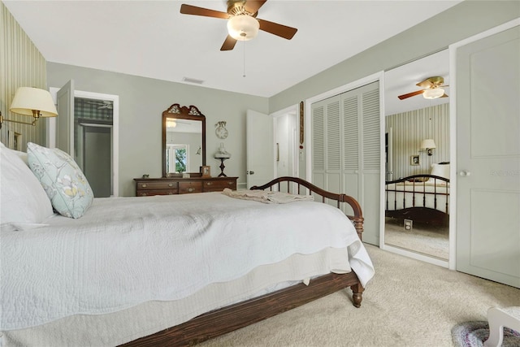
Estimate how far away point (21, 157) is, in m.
1.406
